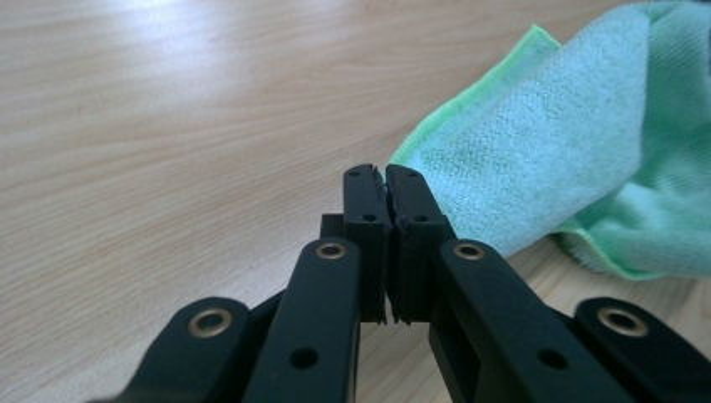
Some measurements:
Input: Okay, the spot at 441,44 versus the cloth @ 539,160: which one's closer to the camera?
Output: Closer: the cloth @ 539,160
